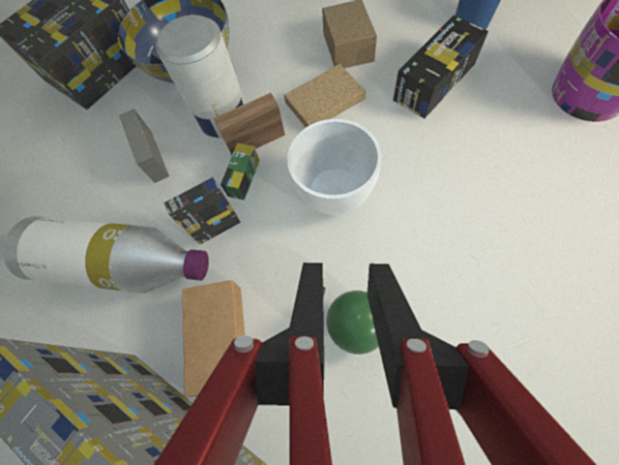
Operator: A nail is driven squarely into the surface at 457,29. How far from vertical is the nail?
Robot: About 0°.
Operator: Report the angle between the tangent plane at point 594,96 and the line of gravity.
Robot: About 5°.
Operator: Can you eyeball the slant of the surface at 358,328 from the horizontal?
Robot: About 21°.
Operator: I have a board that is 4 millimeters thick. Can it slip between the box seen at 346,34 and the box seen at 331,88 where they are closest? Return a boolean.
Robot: True
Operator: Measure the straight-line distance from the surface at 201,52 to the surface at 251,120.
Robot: About 83 millimeters.
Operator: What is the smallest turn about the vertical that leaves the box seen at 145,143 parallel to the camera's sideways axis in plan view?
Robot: About 63°.
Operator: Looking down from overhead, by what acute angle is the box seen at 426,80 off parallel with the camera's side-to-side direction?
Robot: About 48°.
